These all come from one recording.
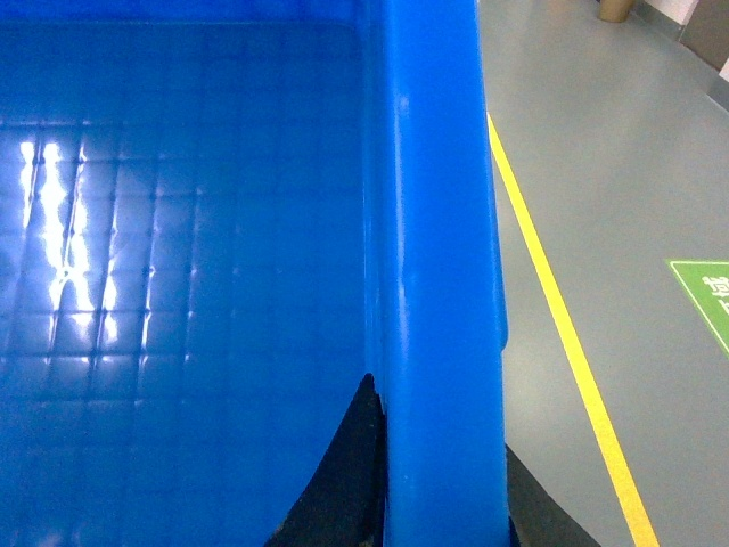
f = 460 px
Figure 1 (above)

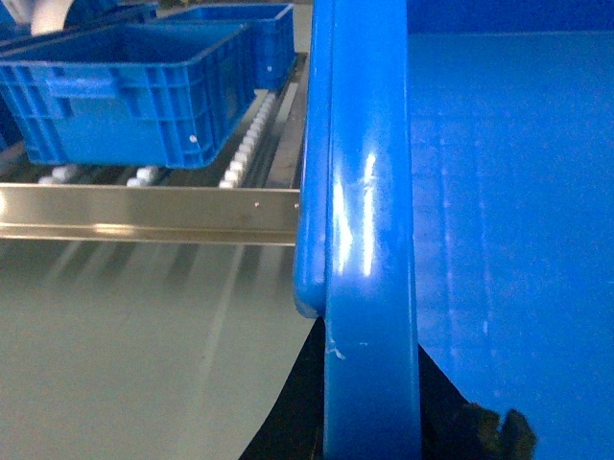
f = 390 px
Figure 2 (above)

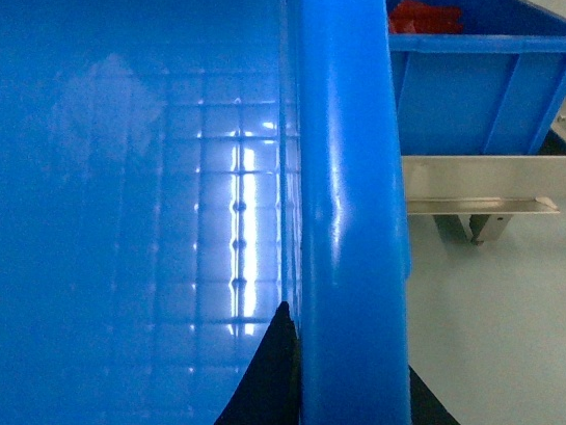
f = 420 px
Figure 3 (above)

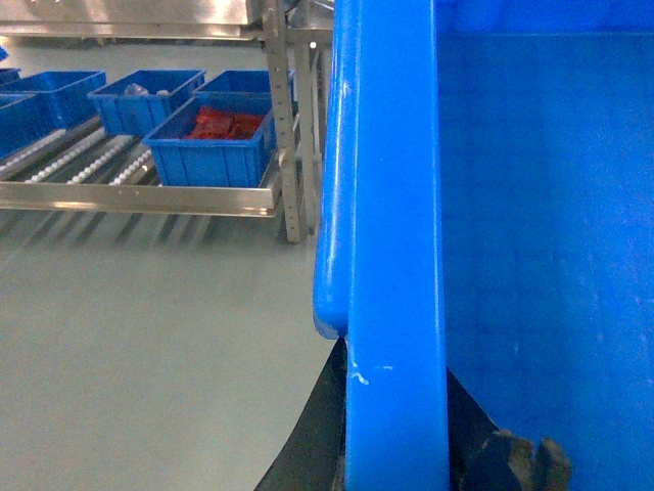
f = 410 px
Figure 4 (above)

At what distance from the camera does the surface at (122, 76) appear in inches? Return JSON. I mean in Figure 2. {"estimate_in": 22.3}
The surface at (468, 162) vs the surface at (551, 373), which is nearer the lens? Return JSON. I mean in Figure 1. {"estimate": "surface at (468, 162)"}
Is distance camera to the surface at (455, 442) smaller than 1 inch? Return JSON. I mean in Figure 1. {"estimate": false}
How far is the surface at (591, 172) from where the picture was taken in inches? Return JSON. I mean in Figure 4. {"estimate_in": 9.4}
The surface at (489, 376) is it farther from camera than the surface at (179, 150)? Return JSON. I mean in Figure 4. {"estimate": false}
